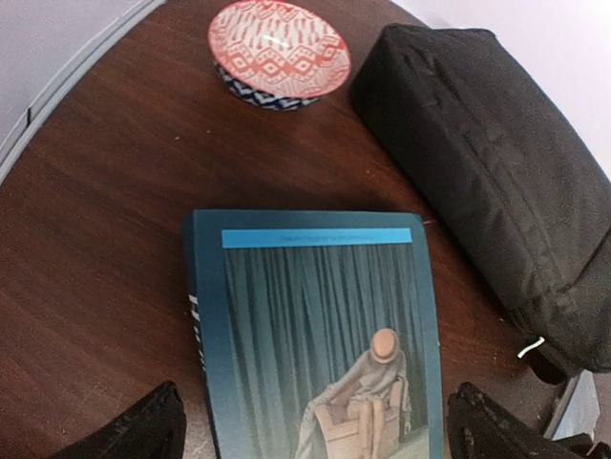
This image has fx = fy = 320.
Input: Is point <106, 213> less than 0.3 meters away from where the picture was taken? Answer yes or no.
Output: yes
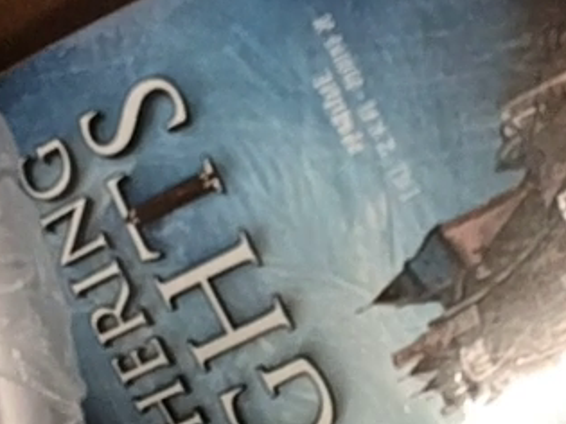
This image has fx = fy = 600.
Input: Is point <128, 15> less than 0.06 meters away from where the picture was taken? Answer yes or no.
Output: no
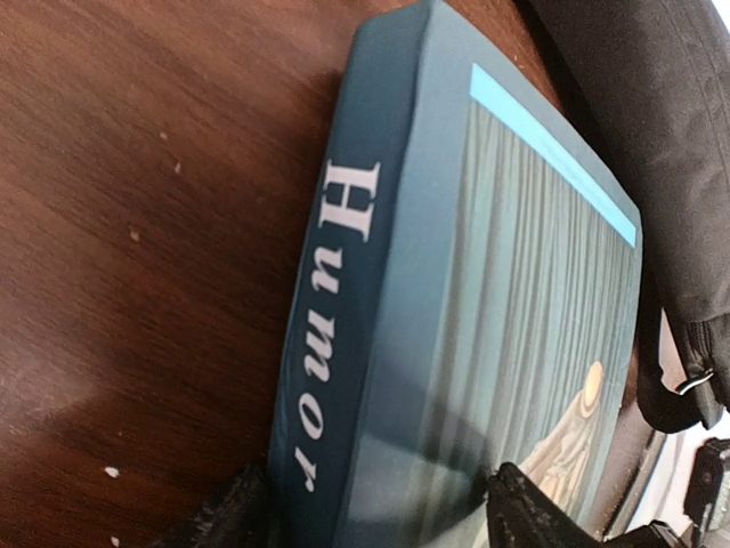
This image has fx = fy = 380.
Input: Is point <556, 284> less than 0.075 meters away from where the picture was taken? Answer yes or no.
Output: no
